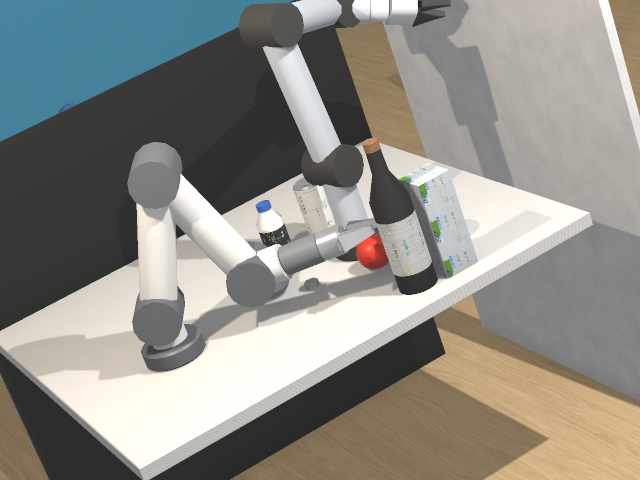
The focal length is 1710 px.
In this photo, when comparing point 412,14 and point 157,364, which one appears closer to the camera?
point 157,364

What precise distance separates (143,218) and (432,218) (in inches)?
20.83

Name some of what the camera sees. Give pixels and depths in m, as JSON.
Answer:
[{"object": "box", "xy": [440, 219], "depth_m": 3.140}, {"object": "bottle", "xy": [398, 226], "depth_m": 3.108}]

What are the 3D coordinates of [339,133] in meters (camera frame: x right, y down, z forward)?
(0.045, -0.246, 3.941)

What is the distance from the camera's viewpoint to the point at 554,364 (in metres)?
3.993

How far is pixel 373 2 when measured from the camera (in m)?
3.508

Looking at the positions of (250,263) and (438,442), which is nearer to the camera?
(250,263)

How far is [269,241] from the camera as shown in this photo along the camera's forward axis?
3.460 m

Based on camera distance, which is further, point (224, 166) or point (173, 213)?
point (224, 166)

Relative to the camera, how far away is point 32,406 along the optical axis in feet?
12.237

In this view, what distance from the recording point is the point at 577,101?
11.040 ft

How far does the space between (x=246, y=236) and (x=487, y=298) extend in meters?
0.761

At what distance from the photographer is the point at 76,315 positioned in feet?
11.804

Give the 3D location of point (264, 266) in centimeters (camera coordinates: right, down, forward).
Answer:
(-10.3, 4.9, 318.0)

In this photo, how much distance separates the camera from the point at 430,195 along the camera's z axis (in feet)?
10.231

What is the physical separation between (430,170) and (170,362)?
60.5 cm

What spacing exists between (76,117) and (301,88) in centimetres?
62.0

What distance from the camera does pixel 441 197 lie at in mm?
3131
